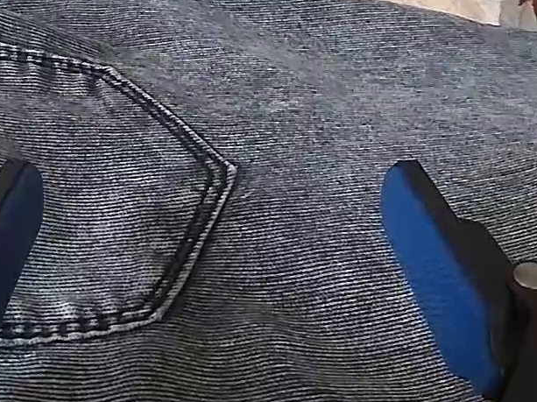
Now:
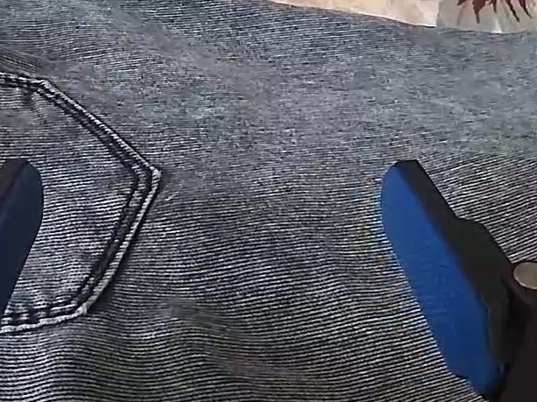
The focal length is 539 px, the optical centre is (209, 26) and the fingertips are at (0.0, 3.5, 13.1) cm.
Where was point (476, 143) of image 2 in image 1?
out of view
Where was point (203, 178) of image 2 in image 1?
[280, 175]
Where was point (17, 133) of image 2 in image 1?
[81, 122]
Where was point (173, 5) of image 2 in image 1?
out of view
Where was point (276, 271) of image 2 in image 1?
[356, 275]
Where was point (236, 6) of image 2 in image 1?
out of view
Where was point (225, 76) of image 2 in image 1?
[297, 68]
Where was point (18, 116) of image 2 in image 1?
[83, 104]
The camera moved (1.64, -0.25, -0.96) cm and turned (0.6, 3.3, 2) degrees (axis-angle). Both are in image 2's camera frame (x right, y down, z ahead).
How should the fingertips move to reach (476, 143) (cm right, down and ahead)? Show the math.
In image 1: out of view, so can't triangulate
Depth ≈ 19.6 cm
Right of the camera ≈ 10.9 cm
Down from the camera ≈ 4.7 cm
Offset = (right, down, depth) - fingertips = (10.9, 4.7, 19.6) - (0.0, 3.5, 13.1) = (10.9, 1.2, 6.5) cm
Would the fingertips close on that exact spot? no
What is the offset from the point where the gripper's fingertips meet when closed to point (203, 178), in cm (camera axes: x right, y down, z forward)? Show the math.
In image 1: (280, 175)
Lens distortion: small
Without the rotation = (280, 175) rotated by (-0.6, -3.3, -2) degrees = (254, 178)
Disparity in x = 254 - 203 = 51 px
Pixels from centre = 254 - 209 = 45 px
Depth = (focal length × move right - pixels from centre × move ahead) / disparity = (539 × 1.64 - 45 × (-0.96)) / 51 = (883.96 - (-43.2)) / 51 = 927.16 / 51 = 18.2 cm
Right of the camera ≈ -0.2 cm
Down from the camera ≈ 5.3 cm
Offset = (right, down, depth) - fingertips = (-0.2, 5.3, 18.2) - (0.0, 3.5, 13.1) = (-0.2, 1.8, 5.1) cm
Would the fingertips close on that exact spot? no
